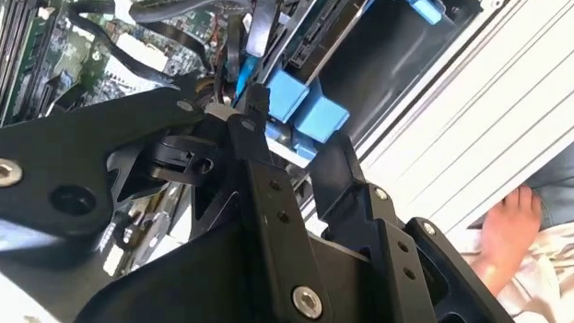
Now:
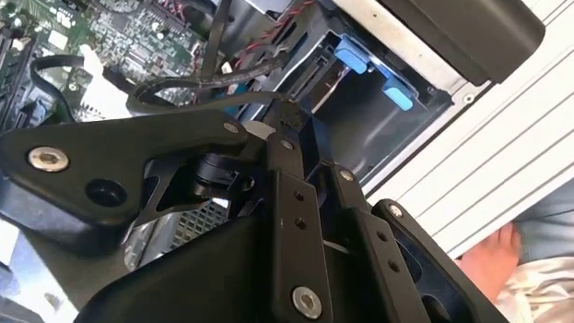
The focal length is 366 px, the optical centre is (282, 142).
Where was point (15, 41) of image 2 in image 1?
[40, 9]
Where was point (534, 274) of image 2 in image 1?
[557, 238]
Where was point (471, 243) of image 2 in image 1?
[493, 201]
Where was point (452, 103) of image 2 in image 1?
[481, 10]
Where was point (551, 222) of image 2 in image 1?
[572, 186]
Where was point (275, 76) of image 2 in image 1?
[300, 10]
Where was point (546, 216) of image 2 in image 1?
[566, 179]
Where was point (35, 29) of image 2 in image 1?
out of view
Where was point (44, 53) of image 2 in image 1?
[67, 24]
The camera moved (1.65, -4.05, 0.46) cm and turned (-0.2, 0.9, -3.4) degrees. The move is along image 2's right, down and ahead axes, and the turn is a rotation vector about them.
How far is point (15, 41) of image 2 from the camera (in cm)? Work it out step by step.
Match in image 1: (40, 9)
Lens distortion: small
Without the rotation = (40, 9) rotated by (0.2, -0.9, 3.4) degrees = (40, -8)
Disparity in y = -8 - 41 = -49 px
Pixels from centre = -8 - 142 = -150 px
Depth = (focal length · move down - pixels from centre · move ahead) / disparity = (366 · (-4.05) - (-150) · 0.46) / (-49) = (-1482.3 - (-69)) / (-49) = -1413.3 / (-49) = 28.8 cm
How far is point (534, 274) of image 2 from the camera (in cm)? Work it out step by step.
Match in image 1: (557, 238)
Lens distortion: small
Without the rotation = (557, 238) rotated by (0.2, -0.9, 3.4) degrees = (542, 251)
Disparity in y = 251 - 274 = -23 px
Pixels from centre = 251 - 142 = 109 px
Depth = (focal length · move down - pixels from centre · move ahead) / disparity = (366 · (-4.05) - 109 · 0.46) / (-23) = (-1482.3 - 50.14) / (-23) = -1532.44 / (-23) = 66.6 cm
